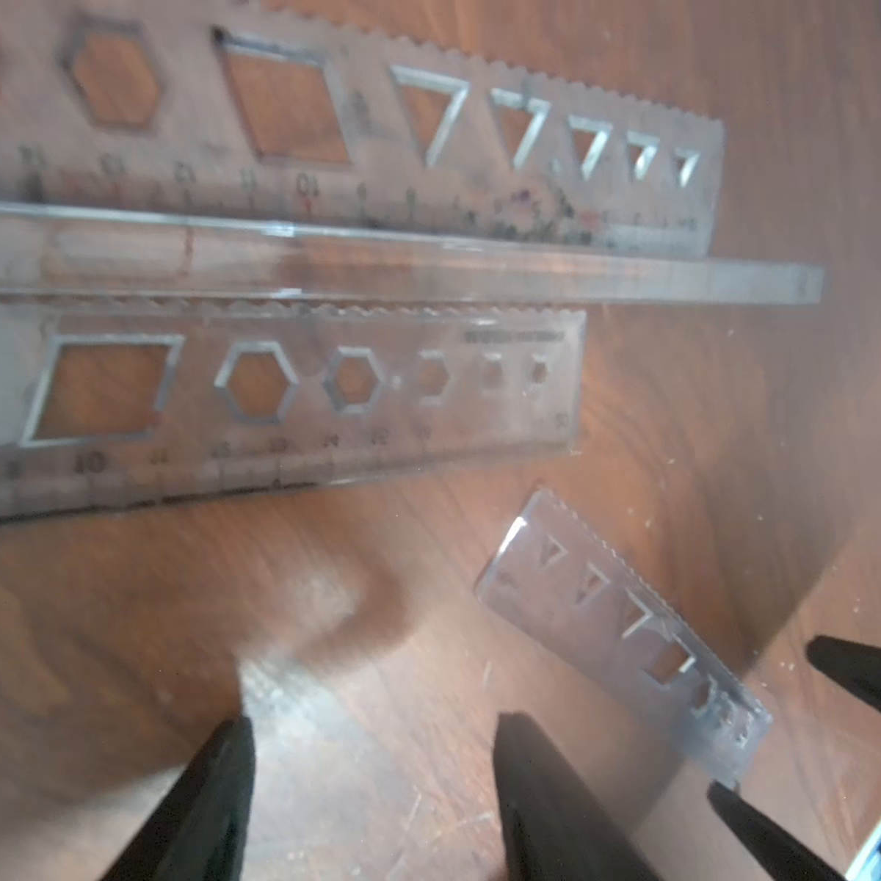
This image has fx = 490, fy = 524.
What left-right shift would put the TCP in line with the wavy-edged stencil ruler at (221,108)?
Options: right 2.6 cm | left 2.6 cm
left 2.6 cm
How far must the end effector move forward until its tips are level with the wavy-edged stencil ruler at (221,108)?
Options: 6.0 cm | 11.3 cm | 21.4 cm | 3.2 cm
3.2 cm
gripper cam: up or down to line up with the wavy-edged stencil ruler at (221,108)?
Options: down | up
up
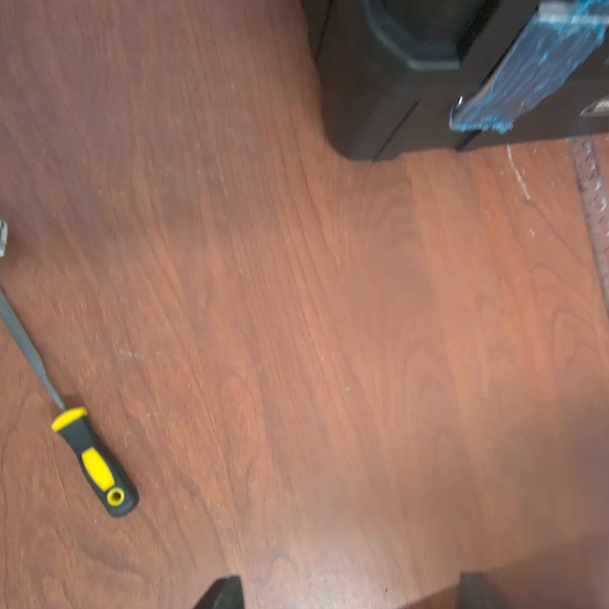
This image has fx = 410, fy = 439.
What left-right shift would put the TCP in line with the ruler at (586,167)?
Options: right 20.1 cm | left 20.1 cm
right 20.1 cm
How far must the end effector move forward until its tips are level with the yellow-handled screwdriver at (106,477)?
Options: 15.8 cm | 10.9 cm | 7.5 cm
10.9 cm
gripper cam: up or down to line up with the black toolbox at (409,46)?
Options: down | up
up
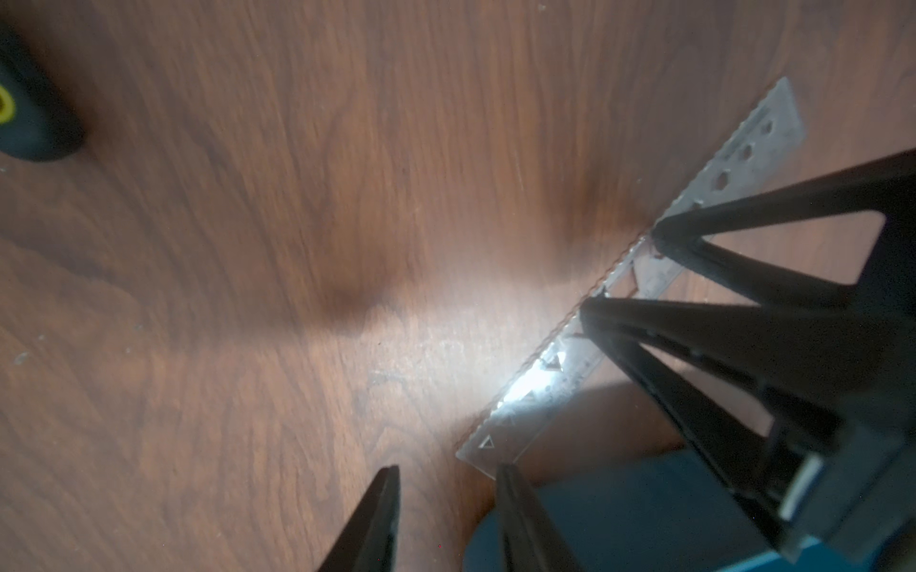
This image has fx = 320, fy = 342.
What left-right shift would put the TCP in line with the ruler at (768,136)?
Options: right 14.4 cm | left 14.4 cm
right 14.4 cm
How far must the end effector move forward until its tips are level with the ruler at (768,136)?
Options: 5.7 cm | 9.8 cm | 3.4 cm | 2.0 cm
9.8 cm
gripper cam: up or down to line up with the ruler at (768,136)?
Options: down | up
up
